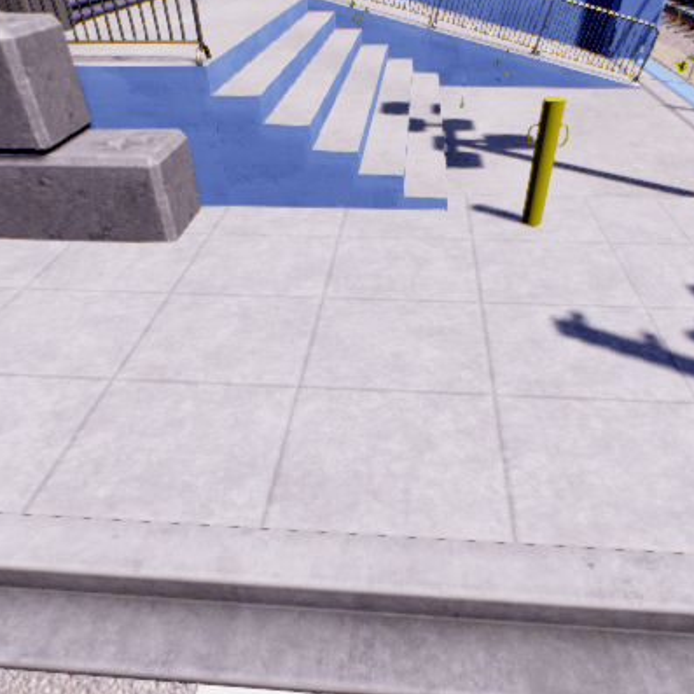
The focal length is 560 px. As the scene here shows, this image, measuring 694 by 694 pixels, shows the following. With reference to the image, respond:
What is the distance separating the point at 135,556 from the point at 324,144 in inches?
198

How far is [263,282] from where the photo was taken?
17.3 ft

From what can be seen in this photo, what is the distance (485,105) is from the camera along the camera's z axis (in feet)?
35.1

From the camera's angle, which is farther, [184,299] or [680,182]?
[680,182]

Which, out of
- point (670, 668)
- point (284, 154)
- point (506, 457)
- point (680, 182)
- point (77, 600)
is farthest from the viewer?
point (680, 182)

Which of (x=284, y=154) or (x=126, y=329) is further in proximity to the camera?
(x=284, y=154)

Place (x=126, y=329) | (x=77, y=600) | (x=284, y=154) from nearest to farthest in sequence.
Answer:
(x=77, y=600) < (x=126, y=329) < (x=284, y=154)

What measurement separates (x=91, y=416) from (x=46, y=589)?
1.21 m

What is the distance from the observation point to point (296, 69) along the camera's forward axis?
794cm

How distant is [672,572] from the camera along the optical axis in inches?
104

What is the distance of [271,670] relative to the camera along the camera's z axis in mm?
2524

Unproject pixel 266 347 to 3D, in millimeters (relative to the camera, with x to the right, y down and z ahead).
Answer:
(-624, 27, 4425)

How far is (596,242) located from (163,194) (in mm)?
4361

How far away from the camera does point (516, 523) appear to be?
2.95 m

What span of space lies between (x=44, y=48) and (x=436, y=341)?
453 centimetres

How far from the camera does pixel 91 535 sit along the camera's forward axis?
9.71ft

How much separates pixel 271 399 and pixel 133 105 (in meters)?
4.10

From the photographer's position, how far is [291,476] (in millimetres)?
3299

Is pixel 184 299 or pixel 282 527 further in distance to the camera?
pixel 184 299

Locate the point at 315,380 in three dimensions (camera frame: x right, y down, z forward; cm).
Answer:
(-22, 26, 406)

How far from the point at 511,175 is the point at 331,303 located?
4072 millimetres

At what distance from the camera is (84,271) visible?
18.2ft

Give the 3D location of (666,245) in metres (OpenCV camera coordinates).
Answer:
(3.21, -0.98, 5.68)
